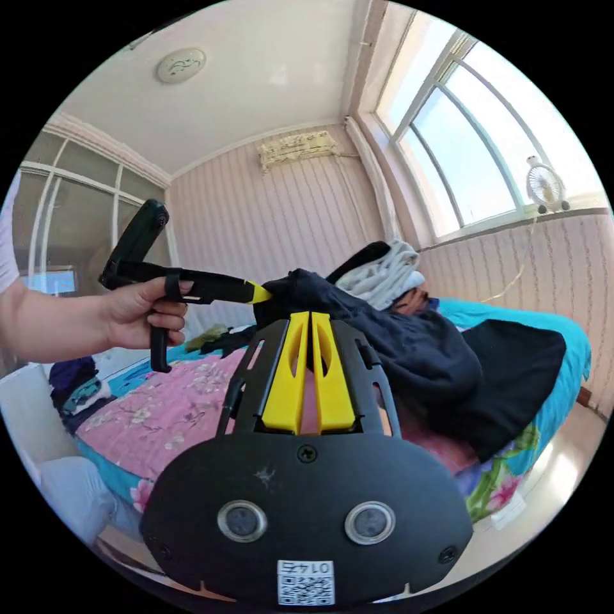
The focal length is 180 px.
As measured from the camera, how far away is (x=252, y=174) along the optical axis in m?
1.844

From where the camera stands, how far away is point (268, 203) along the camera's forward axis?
1.917 metres

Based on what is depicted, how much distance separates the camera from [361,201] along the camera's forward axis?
1839 mm

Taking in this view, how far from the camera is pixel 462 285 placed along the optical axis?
1175 mm

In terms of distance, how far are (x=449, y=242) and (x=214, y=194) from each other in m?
2.721

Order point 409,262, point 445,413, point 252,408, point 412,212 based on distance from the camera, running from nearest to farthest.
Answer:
1. point 252,408
2. point 445,413
3. point 409,262
4. point 412,212

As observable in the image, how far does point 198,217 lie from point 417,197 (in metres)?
2.639

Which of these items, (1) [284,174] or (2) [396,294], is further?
(1) [284,174]

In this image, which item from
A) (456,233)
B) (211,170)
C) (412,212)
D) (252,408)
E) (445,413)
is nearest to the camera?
(252,408)

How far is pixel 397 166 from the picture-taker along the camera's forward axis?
55.01 inches

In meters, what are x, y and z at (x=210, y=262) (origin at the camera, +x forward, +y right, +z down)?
(2.052, -1.226, -0.631)

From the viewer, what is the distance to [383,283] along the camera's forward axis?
411mm

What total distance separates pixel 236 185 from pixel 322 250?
4.673 feet

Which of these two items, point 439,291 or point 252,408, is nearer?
point 252,408

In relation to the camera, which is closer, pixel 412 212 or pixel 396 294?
pixel 396 294

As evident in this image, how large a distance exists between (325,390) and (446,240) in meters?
1.860

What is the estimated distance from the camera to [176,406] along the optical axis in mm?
479

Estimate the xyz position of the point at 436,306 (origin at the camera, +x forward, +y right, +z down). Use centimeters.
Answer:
(53.4, 45.3, -1.9)

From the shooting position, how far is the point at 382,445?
4.4 cm

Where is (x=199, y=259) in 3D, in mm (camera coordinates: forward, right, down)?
(2045, -1405, -679)

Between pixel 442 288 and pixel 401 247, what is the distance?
57.21 inches

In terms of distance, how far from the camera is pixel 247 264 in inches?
81.09

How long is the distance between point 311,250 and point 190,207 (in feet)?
5.865
